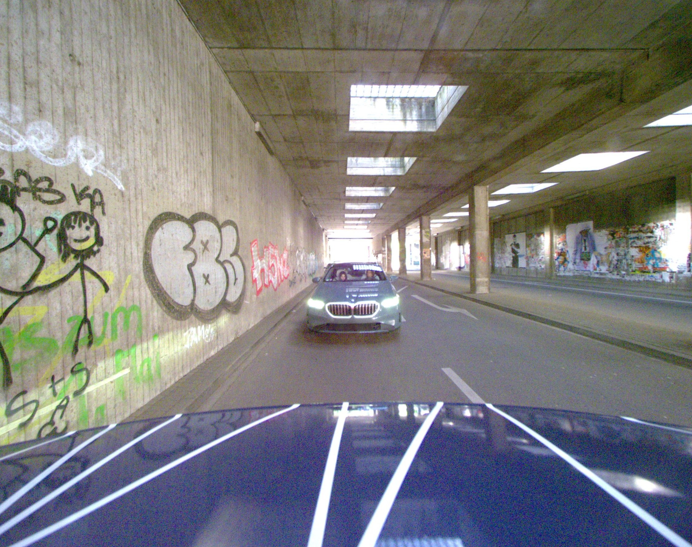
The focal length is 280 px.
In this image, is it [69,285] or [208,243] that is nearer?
[69,285]

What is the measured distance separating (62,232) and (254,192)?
4995mm

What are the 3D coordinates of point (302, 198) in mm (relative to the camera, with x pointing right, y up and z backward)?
(-2311, 3954, -14541)

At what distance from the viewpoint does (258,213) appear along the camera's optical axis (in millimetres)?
7003

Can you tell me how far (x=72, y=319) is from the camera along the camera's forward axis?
2212mm

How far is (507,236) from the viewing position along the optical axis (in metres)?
22.7

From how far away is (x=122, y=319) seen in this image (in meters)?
2.69

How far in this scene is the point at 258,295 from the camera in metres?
6.92

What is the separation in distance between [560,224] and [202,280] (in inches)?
799

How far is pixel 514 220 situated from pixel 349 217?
12960 mm

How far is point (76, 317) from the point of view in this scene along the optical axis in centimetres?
224

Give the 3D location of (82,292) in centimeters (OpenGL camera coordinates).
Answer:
(-217, -16, -229)

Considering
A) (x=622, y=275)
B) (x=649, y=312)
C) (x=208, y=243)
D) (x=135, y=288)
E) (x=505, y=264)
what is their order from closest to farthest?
(x=135, y=288)
(x=208, y=243)
(x=649, y=312)
(x=622, y=275)
(x=505, y=264)

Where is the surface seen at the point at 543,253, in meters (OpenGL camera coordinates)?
(13.23, 1.38, -18.69)

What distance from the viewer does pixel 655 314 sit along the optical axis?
752 cm

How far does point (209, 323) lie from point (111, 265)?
203 cm

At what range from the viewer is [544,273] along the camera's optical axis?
61.6 feet

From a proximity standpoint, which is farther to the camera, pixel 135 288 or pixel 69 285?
pixel 135 288

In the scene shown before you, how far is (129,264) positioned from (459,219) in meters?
25.0

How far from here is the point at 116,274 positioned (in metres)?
2.62

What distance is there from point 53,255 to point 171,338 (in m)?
1.68

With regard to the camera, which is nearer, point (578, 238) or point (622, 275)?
point (622, 275)

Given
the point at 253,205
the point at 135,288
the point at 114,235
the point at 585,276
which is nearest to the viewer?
the point at 114,235
